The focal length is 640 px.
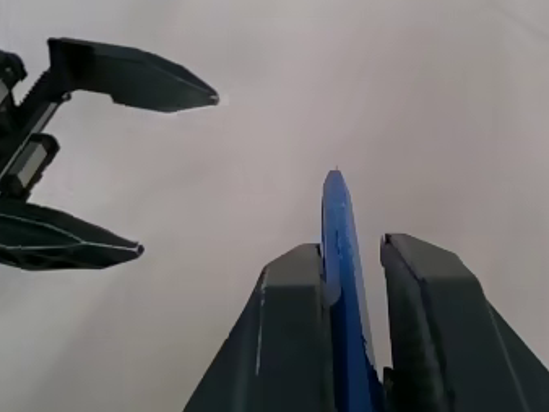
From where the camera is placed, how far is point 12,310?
0.332m

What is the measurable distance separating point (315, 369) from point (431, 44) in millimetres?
303

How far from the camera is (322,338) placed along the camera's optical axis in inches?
2.68

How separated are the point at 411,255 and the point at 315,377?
0.027 m

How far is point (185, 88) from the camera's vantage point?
0.251m

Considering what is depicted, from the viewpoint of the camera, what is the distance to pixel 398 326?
78 millimetres

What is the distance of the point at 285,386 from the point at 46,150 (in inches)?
8.69

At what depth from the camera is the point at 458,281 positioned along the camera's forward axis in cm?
7.5

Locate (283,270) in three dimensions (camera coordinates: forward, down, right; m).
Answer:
(0.082, 0.008, 0.001)

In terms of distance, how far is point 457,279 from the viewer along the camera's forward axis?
0.075 m

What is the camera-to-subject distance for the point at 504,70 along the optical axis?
0.310m

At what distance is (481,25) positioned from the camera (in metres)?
0.332

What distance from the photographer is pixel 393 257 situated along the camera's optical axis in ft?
0.287

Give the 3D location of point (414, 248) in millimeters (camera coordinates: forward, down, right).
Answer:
(87, 6, 19)

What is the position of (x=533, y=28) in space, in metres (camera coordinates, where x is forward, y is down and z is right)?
(0.319, -0.091, 0.133)
